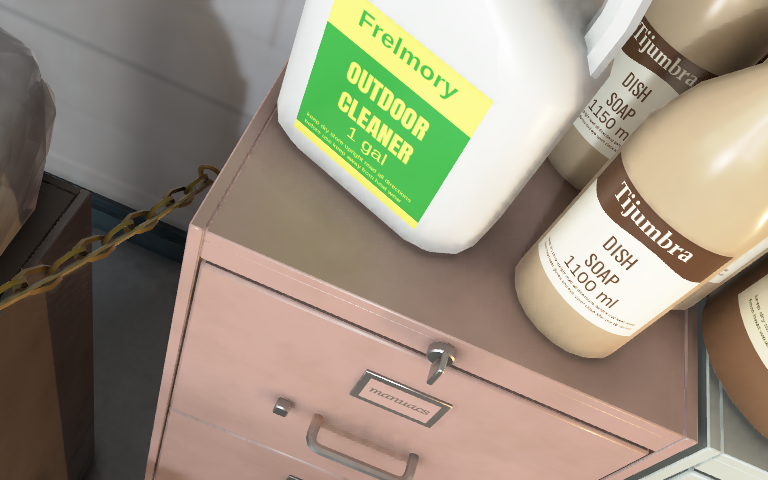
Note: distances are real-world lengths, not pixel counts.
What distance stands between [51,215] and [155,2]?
674mm

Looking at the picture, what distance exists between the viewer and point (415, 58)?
0.441 meters

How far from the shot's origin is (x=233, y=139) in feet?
5.123

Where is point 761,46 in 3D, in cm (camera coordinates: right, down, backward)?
(26.6, -13.6, -50.7)

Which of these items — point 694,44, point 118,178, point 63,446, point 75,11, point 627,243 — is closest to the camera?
point 627,243

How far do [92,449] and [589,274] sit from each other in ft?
4.569

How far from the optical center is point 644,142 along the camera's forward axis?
16.82 inches

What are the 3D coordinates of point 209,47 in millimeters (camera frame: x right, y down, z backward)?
(-336, -370, -1383)

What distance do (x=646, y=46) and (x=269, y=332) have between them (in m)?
0.369

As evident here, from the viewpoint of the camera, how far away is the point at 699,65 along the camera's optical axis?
52.5cm

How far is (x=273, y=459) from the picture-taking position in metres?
0.802

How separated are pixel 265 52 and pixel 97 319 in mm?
859

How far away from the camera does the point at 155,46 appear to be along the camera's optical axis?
1.419 metres

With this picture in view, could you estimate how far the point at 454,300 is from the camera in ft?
1.776

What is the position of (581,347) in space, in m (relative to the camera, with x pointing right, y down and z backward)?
(0.146, 0.080, -0.533)

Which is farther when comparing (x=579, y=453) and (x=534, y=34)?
(x=579, y=453)

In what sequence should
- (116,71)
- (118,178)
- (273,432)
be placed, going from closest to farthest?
(273,432)
(116,71)
(118,178)

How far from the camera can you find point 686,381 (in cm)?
57.0

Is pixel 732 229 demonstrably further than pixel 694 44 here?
No

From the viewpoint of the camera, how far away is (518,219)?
0.609 meters

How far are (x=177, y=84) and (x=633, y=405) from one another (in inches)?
47.56

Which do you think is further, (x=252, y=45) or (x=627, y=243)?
(x=252, y=45)

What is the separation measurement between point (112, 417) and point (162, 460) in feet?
2.795
